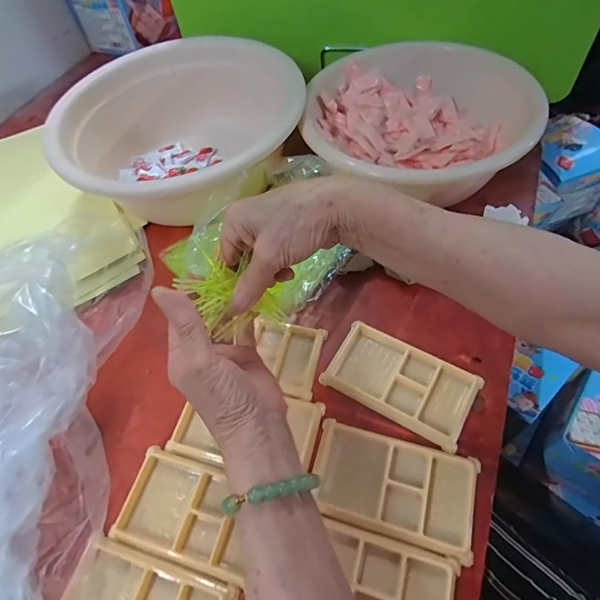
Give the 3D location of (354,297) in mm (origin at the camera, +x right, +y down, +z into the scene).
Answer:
(62, -3, 456)

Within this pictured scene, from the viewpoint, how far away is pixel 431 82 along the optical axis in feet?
1.946

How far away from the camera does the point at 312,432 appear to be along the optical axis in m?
0.376

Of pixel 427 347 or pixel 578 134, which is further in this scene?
pixel 578 134

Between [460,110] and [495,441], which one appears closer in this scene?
[495,441]

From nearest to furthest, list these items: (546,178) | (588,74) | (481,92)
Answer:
(481,92), (546,178), (588,74)

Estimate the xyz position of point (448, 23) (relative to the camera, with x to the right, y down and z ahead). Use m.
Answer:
(0.257, -0.478, 0.688)

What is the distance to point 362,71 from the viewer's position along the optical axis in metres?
0.563

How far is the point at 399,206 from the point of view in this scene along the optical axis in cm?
25.8

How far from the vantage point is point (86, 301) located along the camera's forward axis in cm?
49.0

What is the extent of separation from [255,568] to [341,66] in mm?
587

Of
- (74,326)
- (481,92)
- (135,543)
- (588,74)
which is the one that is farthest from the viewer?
(588,74)

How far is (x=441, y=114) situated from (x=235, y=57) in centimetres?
30.8

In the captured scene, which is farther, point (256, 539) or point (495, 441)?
point (495, 441)

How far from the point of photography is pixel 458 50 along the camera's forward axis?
21.12 inches

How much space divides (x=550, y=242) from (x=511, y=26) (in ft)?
1.804

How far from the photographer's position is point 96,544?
0.339 m

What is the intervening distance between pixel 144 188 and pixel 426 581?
0.460 m

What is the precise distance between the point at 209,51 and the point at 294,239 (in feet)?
1.535

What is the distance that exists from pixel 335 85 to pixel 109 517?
0.587 meters

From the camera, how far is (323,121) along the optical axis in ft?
1.803

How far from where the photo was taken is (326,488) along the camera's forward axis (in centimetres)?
35.0

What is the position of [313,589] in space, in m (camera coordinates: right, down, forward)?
(0.008, 0.169, 0.233)
